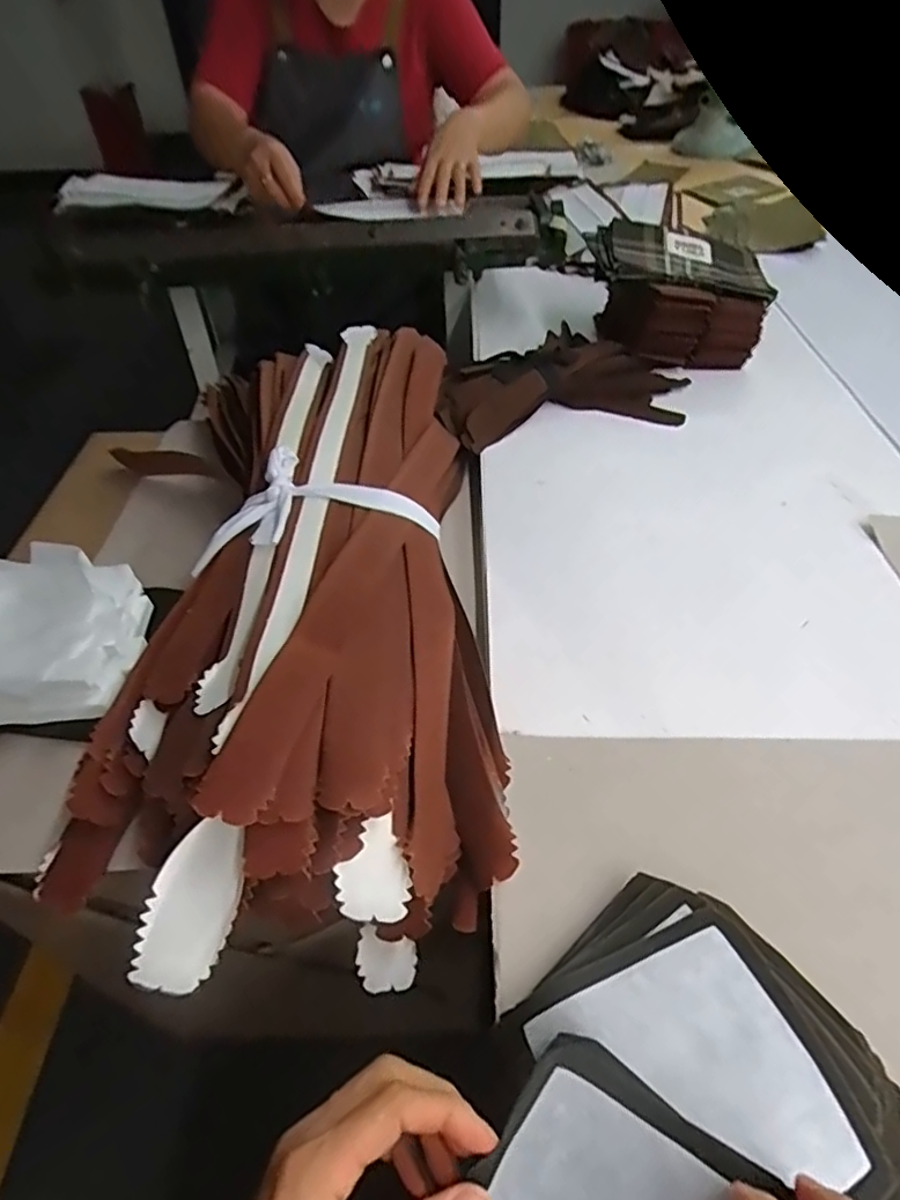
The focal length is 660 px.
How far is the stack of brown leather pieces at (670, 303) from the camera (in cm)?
82.9
